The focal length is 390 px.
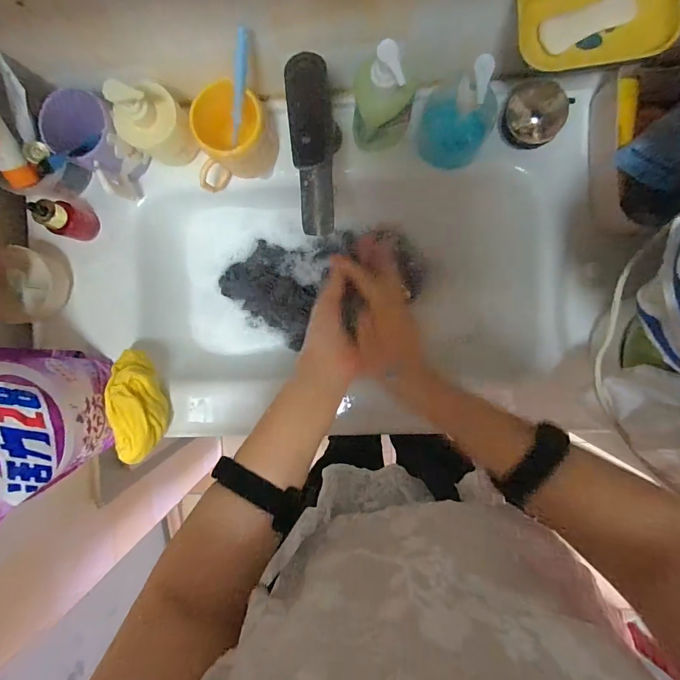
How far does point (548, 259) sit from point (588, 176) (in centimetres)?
11.8

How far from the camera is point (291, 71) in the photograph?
1.222 feet

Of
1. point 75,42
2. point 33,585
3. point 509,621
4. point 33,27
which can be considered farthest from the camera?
point 33,585

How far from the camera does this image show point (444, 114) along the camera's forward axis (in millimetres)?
479

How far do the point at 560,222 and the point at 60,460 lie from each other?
0.713 m

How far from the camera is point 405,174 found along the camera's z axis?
60.3 cm

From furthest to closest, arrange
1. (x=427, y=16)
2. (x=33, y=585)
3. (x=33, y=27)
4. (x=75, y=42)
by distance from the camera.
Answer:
(x=33, y=585)
(x=75, y=42)
(x=33, y=27)
(x=427, y=16)

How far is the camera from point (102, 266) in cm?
58.7

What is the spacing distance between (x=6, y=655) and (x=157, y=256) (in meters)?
0.688

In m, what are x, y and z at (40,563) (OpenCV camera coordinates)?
(-0.512, 0.380, 0.675)

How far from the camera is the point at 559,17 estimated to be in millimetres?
356

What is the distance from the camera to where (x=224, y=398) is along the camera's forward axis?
621 mm

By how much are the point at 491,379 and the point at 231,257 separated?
47.1 cm

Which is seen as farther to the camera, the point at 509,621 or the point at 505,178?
the point at 505,178

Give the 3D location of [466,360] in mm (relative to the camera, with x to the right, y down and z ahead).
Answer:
(211, 32, 655)

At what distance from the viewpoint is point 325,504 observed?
43.8 centimetres

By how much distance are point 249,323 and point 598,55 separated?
0.545 m

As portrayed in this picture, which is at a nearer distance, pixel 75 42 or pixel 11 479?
pixel 11 479

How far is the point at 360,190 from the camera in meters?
0.613

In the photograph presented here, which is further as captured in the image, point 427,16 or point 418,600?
point 427,16

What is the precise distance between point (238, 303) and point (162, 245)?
0.480 feet

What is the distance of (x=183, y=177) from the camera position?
57.5cm

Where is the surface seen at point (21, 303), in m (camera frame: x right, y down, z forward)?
(-0.471, -0.055, 0.563)
